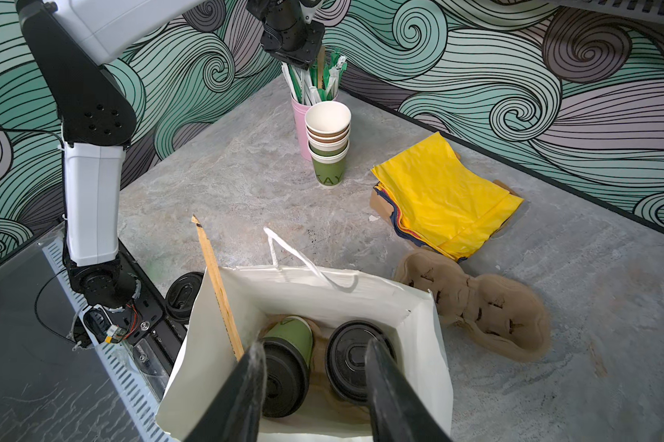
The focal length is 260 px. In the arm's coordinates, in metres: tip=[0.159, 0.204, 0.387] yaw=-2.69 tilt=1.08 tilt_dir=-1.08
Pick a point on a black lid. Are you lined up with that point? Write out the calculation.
Black lid: at (355, 333)
Spot straight below the gripper: (327, 392)
Error right in the picture ≈ 0.039 m
Error up in the picture ≈ 0.059 m
Picture right, in the arm's axes = (cos(yaw), sin(yaw)) = (cos(-2.69), sin(-2.69)) = (-0.900, -0.436)
Picture up, in the arm's axes = (-sin(yaw), cos(yaw)) = (0.436, -0.900)
Move = error right × picture right + error up × picture up = 0.039 × (-0.900, -0.436) + 0.059 × (0.436, -0.900) = (-0.009, -0.070) m
Goal = tip + move = (0.159, 0.204) + (-0.009, -0.070) = (0.150, 0.134) m
Distance to move = √((-0.009)² + (-0.070)²) = 0.071 m
Lined up (within 0.02 m)? 0.071 ≥ 0.02, so no
